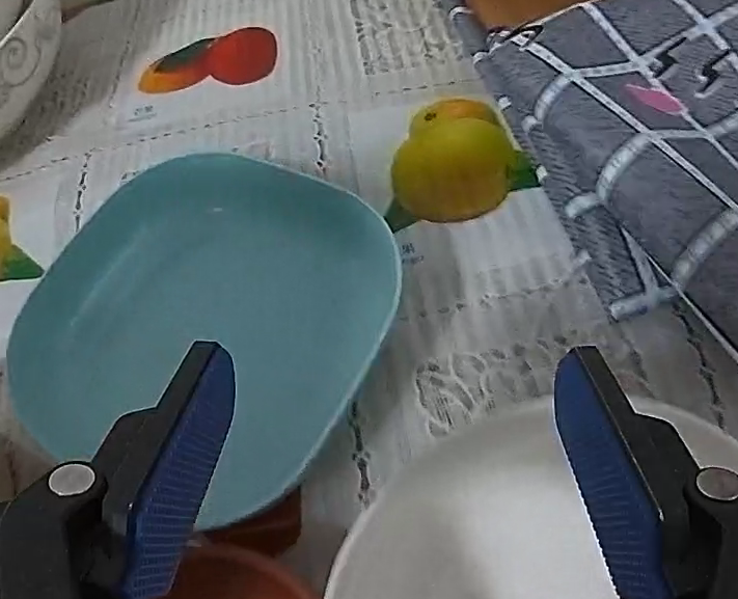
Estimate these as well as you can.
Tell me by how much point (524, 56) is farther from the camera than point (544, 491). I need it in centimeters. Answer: 6.9cm.
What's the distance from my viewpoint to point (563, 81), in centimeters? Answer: 22.3cm.
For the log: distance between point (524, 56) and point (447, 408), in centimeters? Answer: 14.1cm.
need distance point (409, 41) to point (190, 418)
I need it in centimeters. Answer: 28.2cm.
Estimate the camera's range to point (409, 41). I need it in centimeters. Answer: 32.5cm.
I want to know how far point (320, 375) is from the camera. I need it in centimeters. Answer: 22.9cm.
